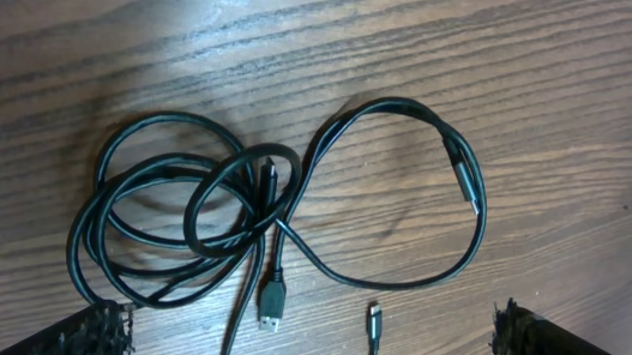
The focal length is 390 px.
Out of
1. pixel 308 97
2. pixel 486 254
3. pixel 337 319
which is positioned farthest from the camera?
pixel 486 254

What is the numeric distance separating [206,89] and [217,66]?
0.50 inches

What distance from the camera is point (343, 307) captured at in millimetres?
281

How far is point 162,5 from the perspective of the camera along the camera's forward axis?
0.180 metres

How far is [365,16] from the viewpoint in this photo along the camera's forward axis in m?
0.214

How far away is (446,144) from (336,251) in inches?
3.93

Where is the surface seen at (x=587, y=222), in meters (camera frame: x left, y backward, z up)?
(-0.245, -0.347, -0.041)

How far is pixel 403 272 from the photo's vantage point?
290mm

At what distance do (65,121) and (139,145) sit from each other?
0.034m

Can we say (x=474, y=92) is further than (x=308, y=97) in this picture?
Yes

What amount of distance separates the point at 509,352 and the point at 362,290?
193mm

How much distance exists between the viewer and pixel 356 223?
260 mm

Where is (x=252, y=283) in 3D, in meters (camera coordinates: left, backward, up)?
(0.040, -0.244, -0.067)

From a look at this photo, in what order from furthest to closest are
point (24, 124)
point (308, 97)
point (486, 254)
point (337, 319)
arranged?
point (486, 254)
point (337, 319)
point (308, 97)
point (24, 124)

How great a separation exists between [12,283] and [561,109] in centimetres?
36.6

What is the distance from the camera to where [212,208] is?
22.1cm

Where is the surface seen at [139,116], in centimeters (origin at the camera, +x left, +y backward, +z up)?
(8.7, -19.2, 3.0)

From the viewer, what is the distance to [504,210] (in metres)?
0.304

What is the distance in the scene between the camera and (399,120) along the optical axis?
244 mm

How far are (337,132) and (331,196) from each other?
0.138 ft

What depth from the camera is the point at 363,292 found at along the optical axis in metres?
0.283

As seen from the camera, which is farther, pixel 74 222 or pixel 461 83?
pixel 461 83

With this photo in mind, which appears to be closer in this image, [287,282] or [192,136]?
[192,136]
